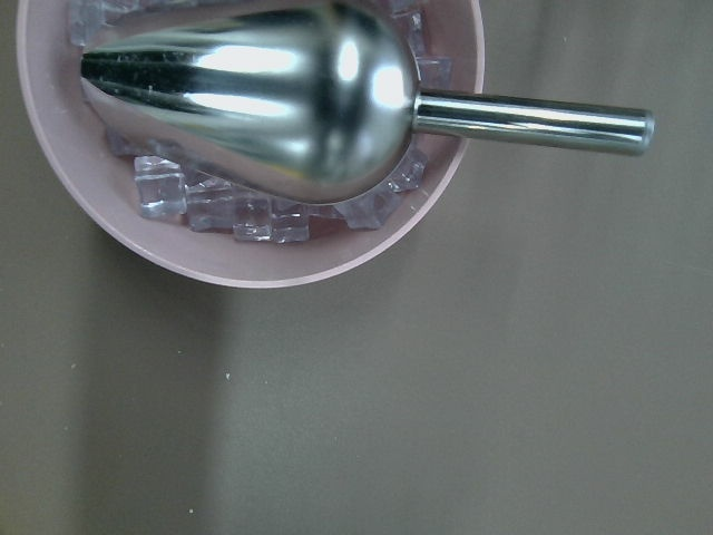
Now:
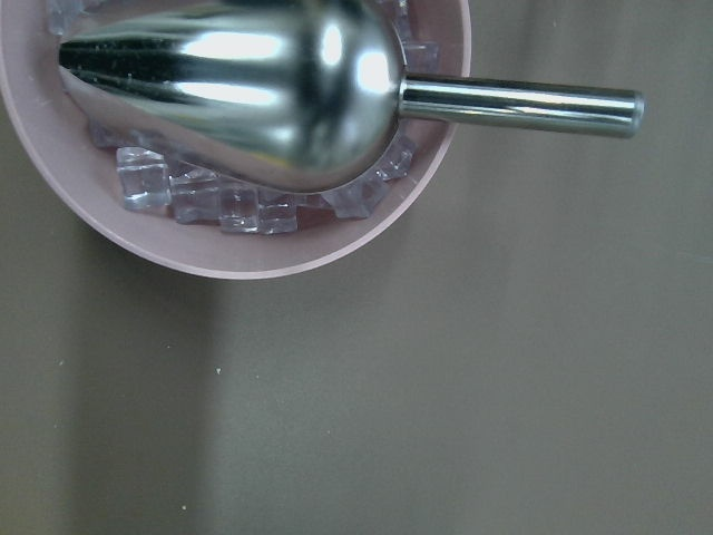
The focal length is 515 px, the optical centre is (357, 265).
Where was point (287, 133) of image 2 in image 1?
[303, 145]
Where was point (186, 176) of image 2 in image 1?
[201, 185]
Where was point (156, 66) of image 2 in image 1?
[176, 78]
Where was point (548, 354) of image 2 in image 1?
[555, 366]
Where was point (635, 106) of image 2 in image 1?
[645, 125]
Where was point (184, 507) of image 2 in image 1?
[191, 511]
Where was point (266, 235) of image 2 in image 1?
[278, 244]
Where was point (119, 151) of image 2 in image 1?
[137, 159]
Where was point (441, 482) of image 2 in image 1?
[446, 490]
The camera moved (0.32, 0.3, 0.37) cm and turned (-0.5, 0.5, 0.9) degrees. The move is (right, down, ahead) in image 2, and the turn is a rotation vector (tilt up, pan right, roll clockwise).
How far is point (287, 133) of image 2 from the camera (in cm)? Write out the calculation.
In image 1: (303, 145)
Lens distortion: small
With the camera's turn undone = (303, 145) rotated by (0.5, -0.5, -0.9) degrees = (296, 141)
Parallax in x = 296 − 287 = 9 px, too small to triangulate
Estimated depth ≈ 21.9 cm
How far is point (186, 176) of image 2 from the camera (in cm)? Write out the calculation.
In image 1: (201, 185)
Lens distortion: small
With the camera's turn undone = (201, 185) rotated by (0.5, -0.5, -0.9) degrees = (195, 183)
Parallax in x = 195 − 186 = 9 px, too small to triangulate
Estimated depth ≈ 26.3 cm
